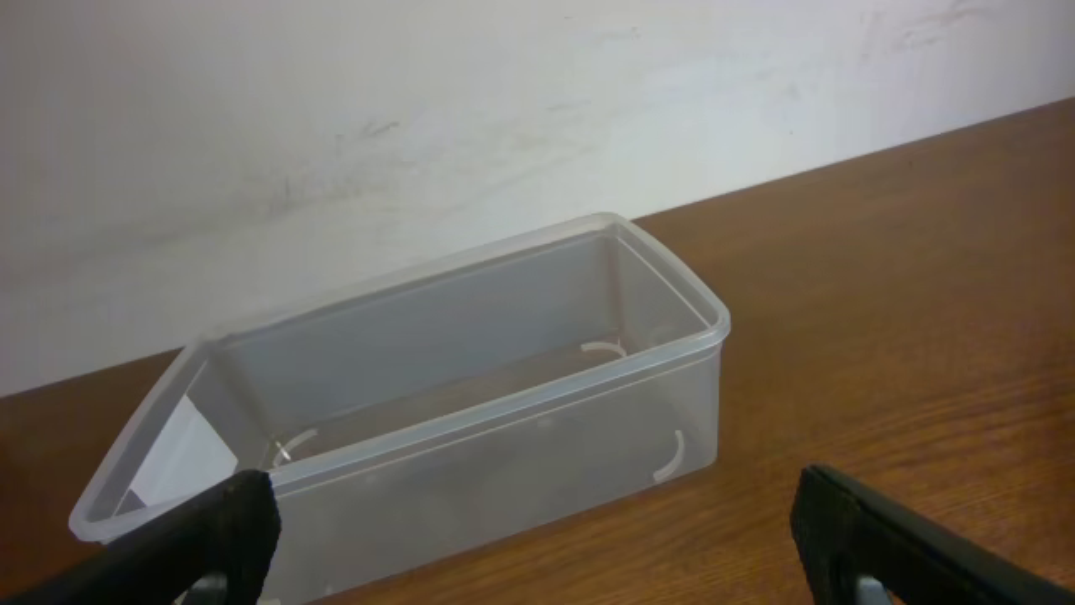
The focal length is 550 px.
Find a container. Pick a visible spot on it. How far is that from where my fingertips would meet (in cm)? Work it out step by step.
Where the fingertips would meet: pixel (534, 497), depth ~ 9.5 cm
Container: pixel (565, 389), depth ~ 24.7 cm
Forward = object depth - fingertip depth = 24.7 - 9.5 = 15.2 cm
Right of the fingertips ~ 1.2 cm
Down from the fingertips ~ 0.5 cm
Straight-line distance = sqrt(forward**2 + right**2 + down**2) = sqrt(15.2**2 + 1.2**2 + 0.5**2) = 15.3 cm
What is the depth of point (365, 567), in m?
0.286
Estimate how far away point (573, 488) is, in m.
0.293
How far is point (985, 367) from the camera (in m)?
0.334
